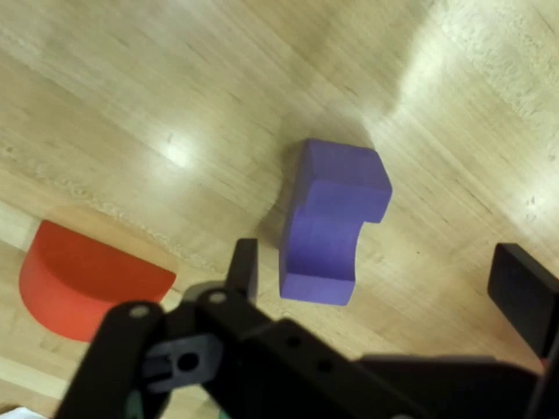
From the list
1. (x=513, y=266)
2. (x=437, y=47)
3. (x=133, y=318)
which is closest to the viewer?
(x=133, y=318)

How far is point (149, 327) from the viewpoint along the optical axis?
101mm

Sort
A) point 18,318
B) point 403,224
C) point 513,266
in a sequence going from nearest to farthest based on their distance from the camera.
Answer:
1. point 513,266
2. point 403,224
3. point 18,318

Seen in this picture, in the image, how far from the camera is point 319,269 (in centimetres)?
21.0

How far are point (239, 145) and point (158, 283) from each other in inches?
3.88

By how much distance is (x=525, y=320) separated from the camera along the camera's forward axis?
133 mm

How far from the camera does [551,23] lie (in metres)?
0.181

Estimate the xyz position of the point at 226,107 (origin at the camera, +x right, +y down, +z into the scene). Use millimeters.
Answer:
(-25, -49, 204)

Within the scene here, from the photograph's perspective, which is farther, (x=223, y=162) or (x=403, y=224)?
(x=403, y=224)

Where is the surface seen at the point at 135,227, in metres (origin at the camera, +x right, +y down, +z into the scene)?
(-0.081, 0.010, 0.244)

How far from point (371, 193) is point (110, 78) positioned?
12.8cm

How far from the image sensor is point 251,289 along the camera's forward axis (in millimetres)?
130

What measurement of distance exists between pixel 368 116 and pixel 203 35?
84mm

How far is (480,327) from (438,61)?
7.81 inches

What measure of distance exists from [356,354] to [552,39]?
23.3cm

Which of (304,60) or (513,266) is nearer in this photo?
(513,266)

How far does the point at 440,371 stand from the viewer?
0.089 metres

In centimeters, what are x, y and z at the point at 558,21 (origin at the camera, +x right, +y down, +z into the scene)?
(12.1, -8.2, 18.1)

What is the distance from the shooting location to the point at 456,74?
0.637 feet

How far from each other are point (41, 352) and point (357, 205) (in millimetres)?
257

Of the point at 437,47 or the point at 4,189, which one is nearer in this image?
the point at 437,47

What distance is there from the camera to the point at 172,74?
19.5 centimetres

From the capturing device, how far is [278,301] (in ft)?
0.916
